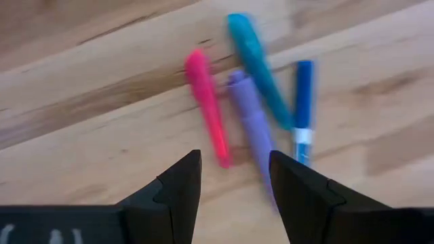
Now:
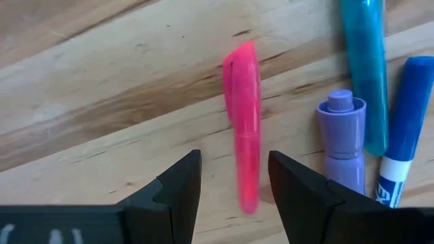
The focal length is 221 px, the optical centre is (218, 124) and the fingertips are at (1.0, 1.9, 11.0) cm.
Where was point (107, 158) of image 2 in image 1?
[108, 129]
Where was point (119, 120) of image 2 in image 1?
[119, 101]
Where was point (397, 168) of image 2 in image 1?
[305, 135]
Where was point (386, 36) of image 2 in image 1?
[288, 49]
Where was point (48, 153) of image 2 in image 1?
[61, 127]
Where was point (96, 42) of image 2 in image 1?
[105, 44]
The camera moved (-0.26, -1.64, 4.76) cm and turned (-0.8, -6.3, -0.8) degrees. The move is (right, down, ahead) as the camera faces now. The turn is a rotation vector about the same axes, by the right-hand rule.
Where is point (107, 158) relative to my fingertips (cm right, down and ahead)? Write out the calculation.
Same point in image 1: (108, 129)
Lens distortion: small
With the camera's turn undone = (108, 129) rotated by (0.8, 6.3, 0.8) degrees = (137, 124)
Disparity in y = 124 - 158 = -34 px
Pixels from centre = 124 - 124 = 0 px
Depth = (focal length · move down - pixels from centre · move ahead) / disparity = (221 · (-1.64) - 0 · 4.76) / (-34) = (-362.44 - 0) / (-34) = -362.44 / (-34) = 10.7 cm
Right of the camera = (x - centre x) · depth / focal length = (107 - 218) · 10.7 / 221 = -5.4 cm
Down from the camera = (y - centre y) · depth / focal length = (158 - 124) · 10.7 / 221 = 1.6 cm
From the fingertips = (right, down, depth) - fingertips = (-5.4, 1.6, 10.7) - (1.0, 1.9, 11.0) = (-6.4, -0.3, -0.3) cm
Would the fingertips close on that exact spot? no
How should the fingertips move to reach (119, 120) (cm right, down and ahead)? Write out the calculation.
Same point in image 1: (119, 101)
Lens distortion: small
With the camera's turn undone = (119, 101) rotated by (0.8, 6.3, 0.8) degrees = (147, 98)
Disparity in x = 147 - 119 = 28 px
Pixels from centre = 147 - 218 = -71 px
Depth = (focal length · move right - pixels from centre · move ahead) / disparity = (221 · (-0.26) - (-71) · 4.76) / 28 = (-57.46 - (-337.96)) / 28 = 280.5 / 28 = 10.0 cm
Right of the camera = (x - centre x) · depth / focal length = (119 - 218) · 10.0 / 221 = -4.5 cm
Down from the camera = (y - centre y) · depth / focal length = (120 - 124) · 10.0 / 221 = -0.2 cm
From the fingertips = (right, down, depth) - fingertips = (-4.5, -0.2, 10.0) - (1.0, 1.9, 11.0) = (-5.5, -2.1, -1.0) cm
Would the fingertips close on that exact spot? no
